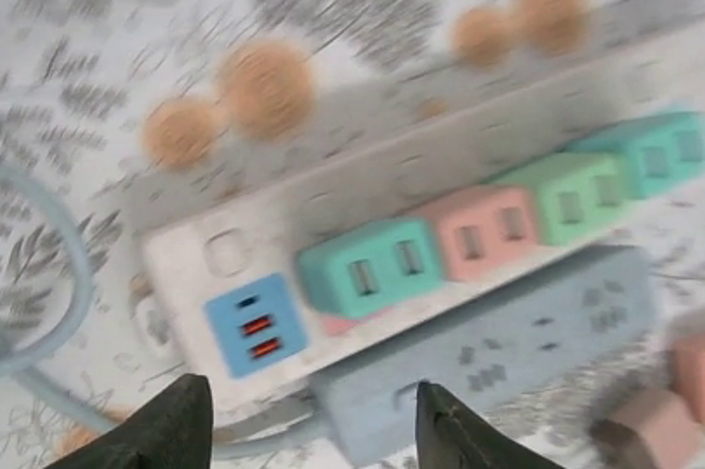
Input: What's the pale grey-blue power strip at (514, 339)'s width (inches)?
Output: 2.0
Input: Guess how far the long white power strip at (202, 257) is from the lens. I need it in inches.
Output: 10.3
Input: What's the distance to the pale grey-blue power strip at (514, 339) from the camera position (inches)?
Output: 12.3
